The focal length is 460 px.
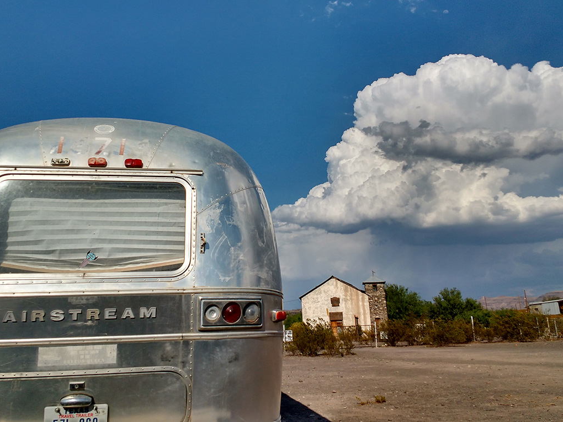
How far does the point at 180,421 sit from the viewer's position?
2.78 meters

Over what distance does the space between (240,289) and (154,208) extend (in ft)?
2.74

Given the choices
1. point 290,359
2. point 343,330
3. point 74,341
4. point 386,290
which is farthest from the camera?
point 386,290

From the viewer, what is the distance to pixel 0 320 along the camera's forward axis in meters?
2.70

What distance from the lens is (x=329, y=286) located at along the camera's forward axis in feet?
127

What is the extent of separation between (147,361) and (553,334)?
1105 inches

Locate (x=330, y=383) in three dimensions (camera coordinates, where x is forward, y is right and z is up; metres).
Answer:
(10.11, 1.09, -3.80)

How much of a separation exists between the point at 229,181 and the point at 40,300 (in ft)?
4.84

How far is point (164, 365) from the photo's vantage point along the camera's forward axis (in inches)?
110

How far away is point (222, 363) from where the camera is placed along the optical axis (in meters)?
2.89

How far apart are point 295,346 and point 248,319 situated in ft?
54.8

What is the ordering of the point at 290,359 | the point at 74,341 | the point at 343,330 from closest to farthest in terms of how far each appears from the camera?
1. the point at 74,341
2. the point at 290,359
3. the point at 343,330

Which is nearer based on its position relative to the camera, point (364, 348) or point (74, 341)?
point (74, 341)

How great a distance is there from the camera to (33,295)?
2751 millimetres

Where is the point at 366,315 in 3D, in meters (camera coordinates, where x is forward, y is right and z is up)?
(37.86, 7.04, -8.62)

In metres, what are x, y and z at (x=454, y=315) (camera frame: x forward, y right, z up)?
(45.10, 16.98, -10.30)

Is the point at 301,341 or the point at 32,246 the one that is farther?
the point at 301,341

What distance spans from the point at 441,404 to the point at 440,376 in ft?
11.5

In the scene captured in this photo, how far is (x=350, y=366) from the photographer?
13781mm

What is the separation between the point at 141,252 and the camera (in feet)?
10.1

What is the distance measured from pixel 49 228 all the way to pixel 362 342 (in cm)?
2388

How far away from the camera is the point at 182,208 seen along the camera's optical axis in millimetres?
3209

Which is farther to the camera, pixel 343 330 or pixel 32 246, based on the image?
pixel 343 330
